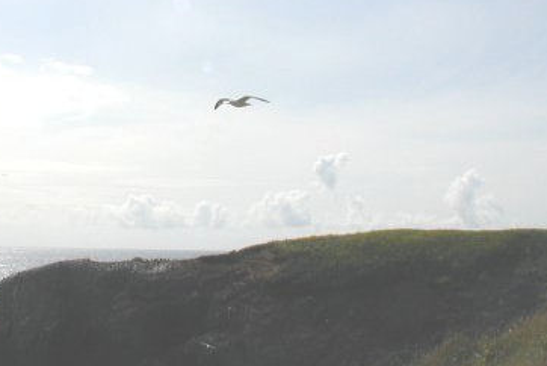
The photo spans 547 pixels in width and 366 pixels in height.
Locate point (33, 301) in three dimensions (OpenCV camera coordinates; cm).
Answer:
(-1609, 798, 5423)

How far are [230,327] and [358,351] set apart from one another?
7.89m

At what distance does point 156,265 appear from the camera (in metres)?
54.1

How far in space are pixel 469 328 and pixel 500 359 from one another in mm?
25851

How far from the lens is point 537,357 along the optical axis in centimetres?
1772

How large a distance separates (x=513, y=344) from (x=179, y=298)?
110 ft

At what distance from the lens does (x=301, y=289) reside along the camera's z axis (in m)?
49.6

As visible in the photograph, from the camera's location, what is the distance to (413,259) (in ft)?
166

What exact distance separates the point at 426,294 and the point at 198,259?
15656mm

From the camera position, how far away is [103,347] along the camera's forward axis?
50.9 m

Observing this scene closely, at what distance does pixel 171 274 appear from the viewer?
52791 mm

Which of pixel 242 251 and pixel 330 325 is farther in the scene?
pixel 242 251

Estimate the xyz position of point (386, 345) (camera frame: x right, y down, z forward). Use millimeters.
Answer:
(6238, 9016, 45152)

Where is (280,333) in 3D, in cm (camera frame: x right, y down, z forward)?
(39, 866, 4674)

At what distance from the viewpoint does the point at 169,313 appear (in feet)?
166

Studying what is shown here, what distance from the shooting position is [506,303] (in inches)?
1812

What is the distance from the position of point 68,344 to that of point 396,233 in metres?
22.8

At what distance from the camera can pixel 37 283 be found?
54.6 metres

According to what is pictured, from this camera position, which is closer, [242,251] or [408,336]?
[408,336]

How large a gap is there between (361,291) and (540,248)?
461 inches
